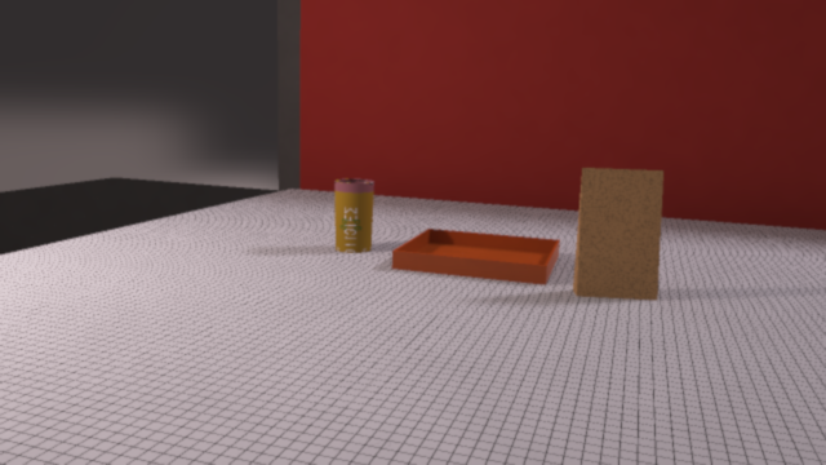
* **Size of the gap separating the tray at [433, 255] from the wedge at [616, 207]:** 1.1in
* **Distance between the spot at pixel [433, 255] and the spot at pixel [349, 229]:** 5.0in
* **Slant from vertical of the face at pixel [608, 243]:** 11 degrees
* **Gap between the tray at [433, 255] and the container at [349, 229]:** 2.0in
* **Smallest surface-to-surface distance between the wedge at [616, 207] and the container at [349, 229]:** 9.9in
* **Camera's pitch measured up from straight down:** 79 degrees
